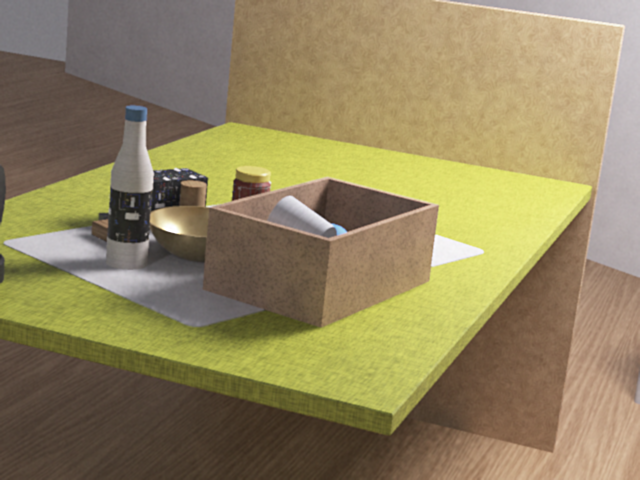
Quick check: how far is point <500, 182> from the bottle at <130, 197>?
1) 0.5 m 2) 1.0 m
2
Estimate depth: the bottle at <130, 197>.
1) 6.1 m 2) 3.4 m 3) 1.9 m 4) 1.0 m
3
Where along the depth axis is point <119, 428>, counting from the camera?
1) 7.6 m 2) 2.8 m 3) 4.6 m
2
What distance is point <317, 181> from the camera at?
1) 0.8 m 2) 0.5 m 3) 2.0 m 4) 1.3 m
3
Looking at this photo, what's the depth of point <455, 236>?
1) 2.3 m 2) 1.2 m
1
